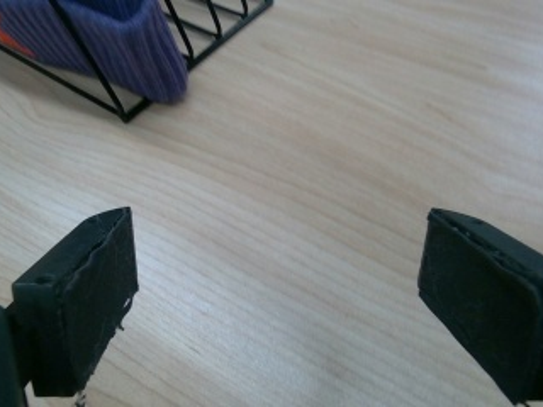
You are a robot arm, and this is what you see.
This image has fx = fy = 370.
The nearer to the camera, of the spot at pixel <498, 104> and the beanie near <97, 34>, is the beanie near <97, 34>.
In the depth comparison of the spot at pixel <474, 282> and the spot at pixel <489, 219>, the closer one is the spot at pixel <474, 282>.
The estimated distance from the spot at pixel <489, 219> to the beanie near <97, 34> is 0.21 m.
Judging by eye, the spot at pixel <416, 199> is 0.19 m from the camera.
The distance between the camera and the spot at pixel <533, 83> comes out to 0.25 m.
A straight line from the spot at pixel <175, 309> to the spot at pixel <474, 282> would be 0.11 m long.
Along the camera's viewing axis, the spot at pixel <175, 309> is 0.15 m out.
